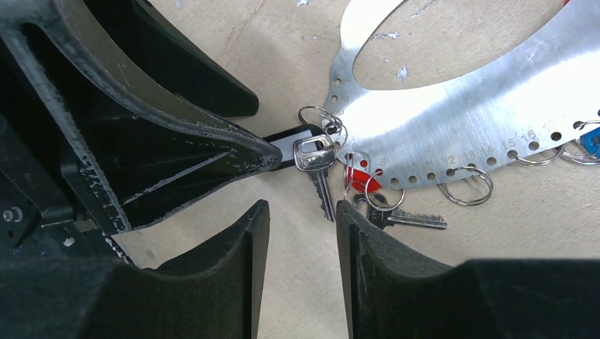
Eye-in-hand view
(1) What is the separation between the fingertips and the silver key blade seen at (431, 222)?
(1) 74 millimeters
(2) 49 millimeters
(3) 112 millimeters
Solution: (1) 74 millimeters
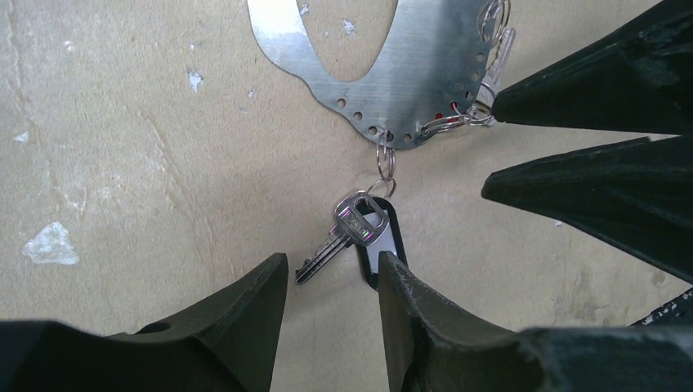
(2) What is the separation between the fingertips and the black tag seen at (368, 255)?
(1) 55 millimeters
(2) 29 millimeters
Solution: (2) 29 millimeters
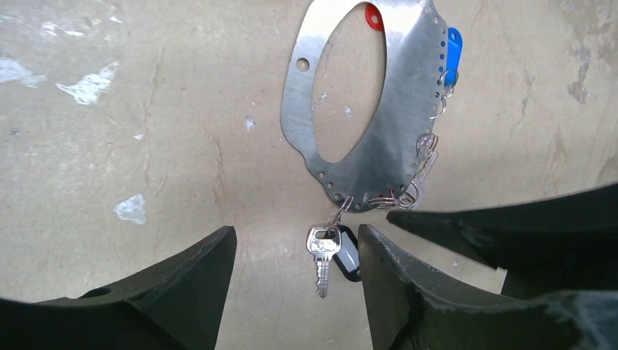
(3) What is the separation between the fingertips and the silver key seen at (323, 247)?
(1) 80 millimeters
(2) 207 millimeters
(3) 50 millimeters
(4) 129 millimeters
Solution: (1) 80 millimeters
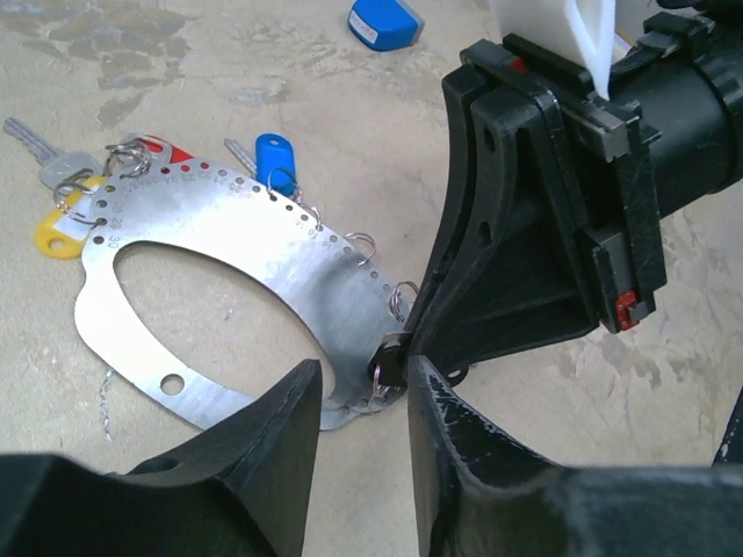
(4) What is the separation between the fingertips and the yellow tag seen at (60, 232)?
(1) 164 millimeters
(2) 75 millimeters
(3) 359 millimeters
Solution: (1) 164 millimeters
